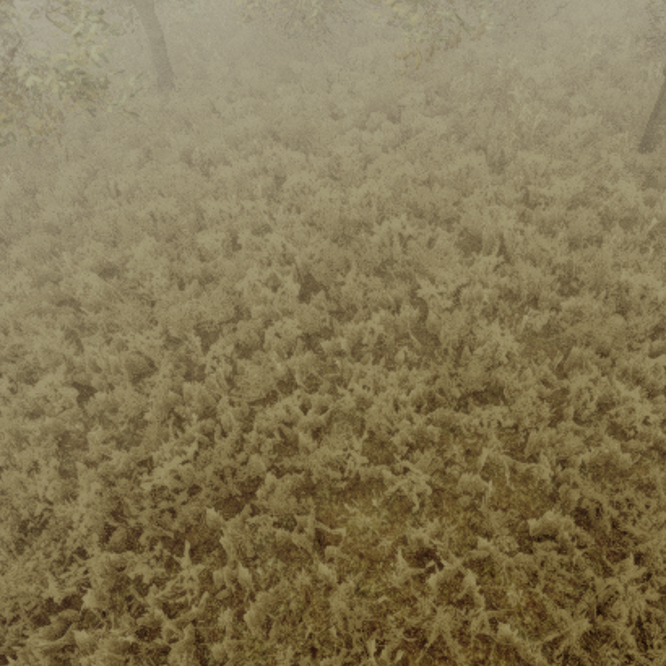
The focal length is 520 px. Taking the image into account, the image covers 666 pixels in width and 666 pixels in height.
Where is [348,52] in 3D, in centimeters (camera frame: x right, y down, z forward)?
(34, -621, 1073)

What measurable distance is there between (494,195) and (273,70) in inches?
246

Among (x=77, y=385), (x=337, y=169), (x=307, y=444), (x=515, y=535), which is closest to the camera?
(x=515, y=535)

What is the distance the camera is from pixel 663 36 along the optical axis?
873 cm

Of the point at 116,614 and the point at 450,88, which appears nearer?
the point at 116,614

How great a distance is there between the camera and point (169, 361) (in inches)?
269

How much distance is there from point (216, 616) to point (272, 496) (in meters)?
1.12

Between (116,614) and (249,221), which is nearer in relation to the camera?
(116,614)

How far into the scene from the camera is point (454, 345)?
6423mm

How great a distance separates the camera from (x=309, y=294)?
7.33 meters

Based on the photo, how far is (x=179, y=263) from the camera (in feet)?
24.4

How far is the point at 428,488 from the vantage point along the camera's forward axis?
5.00 m

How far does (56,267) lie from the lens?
8213 mm

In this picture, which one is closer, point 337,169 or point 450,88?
point 337,169

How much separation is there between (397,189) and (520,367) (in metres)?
3.38

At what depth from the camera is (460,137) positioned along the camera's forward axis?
30.0 ft

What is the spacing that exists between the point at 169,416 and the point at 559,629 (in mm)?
4490

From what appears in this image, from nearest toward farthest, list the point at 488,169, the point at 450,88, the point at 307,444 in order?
the point at 307,444
the point at 488,169
the point at 450,88

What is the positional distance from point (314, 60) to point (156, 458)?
9480 millimetres

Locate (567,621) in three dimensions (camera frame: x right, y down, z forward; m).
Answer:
(1.83, 2.19, 4.33)

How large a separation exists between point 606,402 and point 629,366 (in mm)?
466

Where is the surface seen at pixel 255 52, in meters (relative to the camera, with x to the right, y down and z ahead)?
(-1.89, -6.86, 11.93)

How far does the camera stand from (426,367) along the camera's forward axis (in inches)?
250
